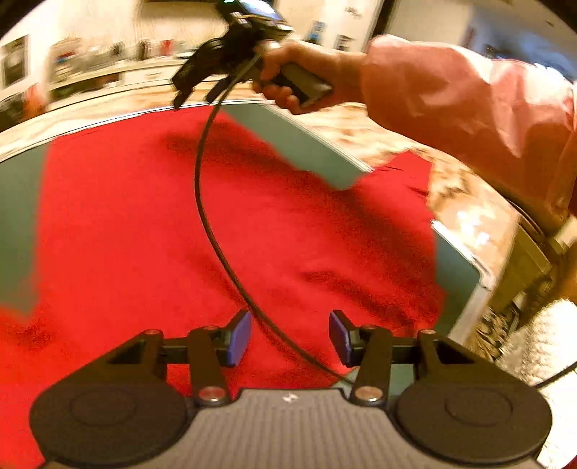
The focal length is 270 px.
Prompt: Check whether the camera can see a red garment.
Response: Yep.

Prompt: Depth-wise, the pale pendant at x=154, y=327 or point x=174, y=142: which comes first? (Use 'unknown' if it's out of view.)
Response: unknown

